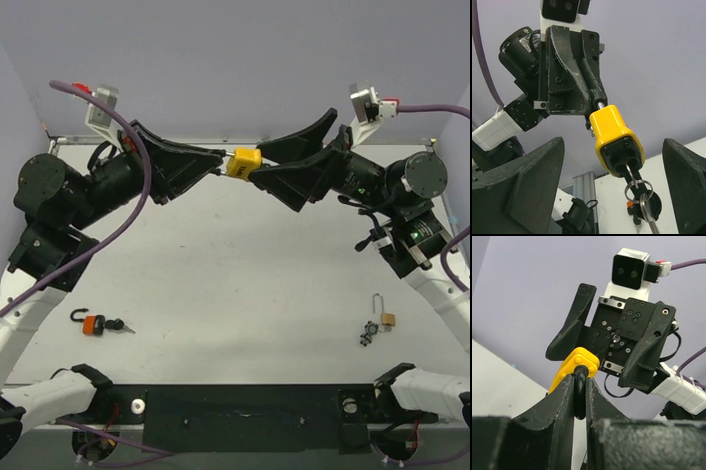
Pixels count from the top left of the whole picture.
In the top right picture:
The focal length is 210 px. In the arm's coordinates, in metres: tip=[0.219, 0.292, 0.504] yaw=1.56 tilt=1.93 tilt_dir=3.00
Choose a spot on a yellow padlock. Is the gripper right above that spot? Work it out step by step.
Yellow padlock: at (614, 137)
Going straight down, the gripper lands at: (613, 142)
Gap right in the picture ≈ 0.004 m
Gap up in the picture ≈ -0.006 m (measured parallel to the ground, though from here the point appears above the landing spot)
Picture right, in the arm's axes = (cos(yaw), sin(yaw)) = (cos(1.56), sin(1.56)) = (0.011, 1.000)
Picture up, in the arm's axes = (-sin(yaw), cos(yaw)) = (-1.000, 0.011)
Move = gap right · picture right + gap up · picture up = 0.004 · (0.011, 1.000) + (-0.006) · (-1.000, 0.011) = (0.006, 0.004) m
Target = tip + move = (0.219, 0.292) + (0.006, 0.004) = (0.225, 0.296) m
Length of the move = √(0.006² + 0.004²) = 0.007 m
Lined up (within 0.02 m)? 0.007 < 0.02, so yes
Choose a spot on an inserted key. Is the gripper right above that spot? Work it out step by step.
Inserted key: at (629, 171)
Going straight down, the gripper lands at: (613, 142)
Gap right in the picture ≈ 0.007 m
Gap up in the picture ≈ -0.016 m
Picture right, in the arm's axes = (cos(yaw), sin(yaw)) = (cos(1.56), sin(1.56)) = (0.011, 1.000)
Picture up, in the arm's axes = (-sin(yaw), cos(yaw)) = (-1.000, 0.011)
Move = gap right · picture right + gap up · picture up = 0.007 · (0.011, 1.000) + (-0.016) · (-1.000, 0.011) = (0.016, 0.007) m
Target = tip + move = (0.219, 0.292) + (0.016, 0.007) = (0.235, 0.299) m
Length of the move = √(0.016² + 0.007²) = 0.017 m
Lined up (within 0.02 m)? 0.017 < 0.02, so yes
